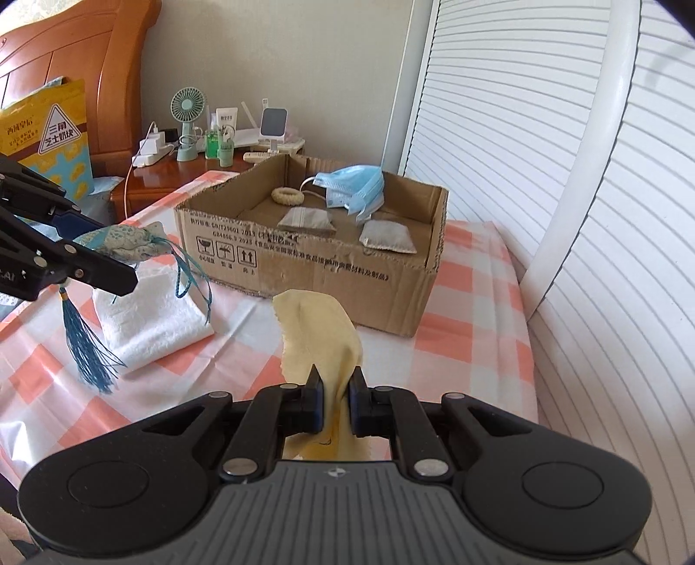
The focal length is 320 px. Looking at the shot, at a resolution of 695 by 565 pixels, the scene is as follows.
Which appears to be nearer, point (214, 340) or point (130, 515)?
point (130, 515)

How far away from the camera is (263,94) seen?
0.862m

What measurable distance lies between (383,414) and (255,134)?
3.189 ft

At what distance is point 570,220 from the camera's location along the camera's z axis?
310 millimetres

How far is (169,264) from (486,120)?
2.035ft

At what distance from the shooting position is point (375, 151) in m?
1.036

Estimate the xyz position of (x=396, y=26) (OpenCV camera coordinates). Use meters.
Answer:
(0.186, -0.855, 0.738)

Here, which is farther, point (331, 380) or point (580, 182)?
point (580, 182)

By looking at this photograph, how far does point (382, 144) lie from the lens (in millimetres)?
1019

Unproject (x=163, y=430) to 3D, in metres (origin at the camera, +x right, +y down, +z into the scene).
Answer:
(-0.044, 0.034, 0.069)

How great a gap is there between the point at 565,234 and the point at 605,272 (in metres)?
0.079

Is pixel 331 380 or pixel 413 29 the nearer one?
pixel 331 380

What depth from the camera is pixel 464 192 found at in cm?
64.8

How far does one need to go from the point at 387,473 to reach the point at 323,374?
0.216 feet

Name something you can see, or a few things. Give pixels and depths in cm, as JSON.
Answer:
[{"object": "folded white towel", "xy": [152, 317], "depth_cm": 25.7}, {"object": "yellow cloth", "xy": [322, 330], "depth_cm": 12.5}]

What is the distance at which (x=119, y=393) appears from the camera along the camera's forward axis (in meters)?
0.208

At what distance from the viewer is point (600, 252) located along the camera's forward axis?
10.55 inches

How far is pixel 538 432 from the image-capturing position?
0.061 m
